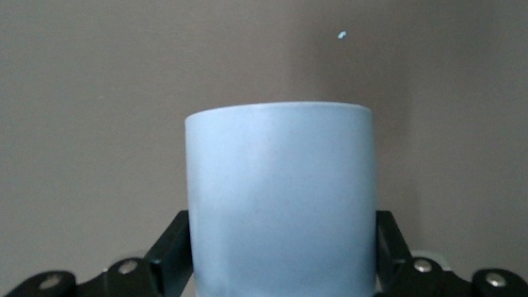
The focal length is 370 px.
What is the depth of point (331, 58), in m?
0.300
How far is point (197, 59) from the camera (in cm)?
30.0
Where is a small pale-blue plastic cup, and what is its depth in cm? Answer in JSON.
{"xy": [280, 173], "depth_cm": 10.9}
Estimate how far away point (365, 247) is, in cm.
12.3
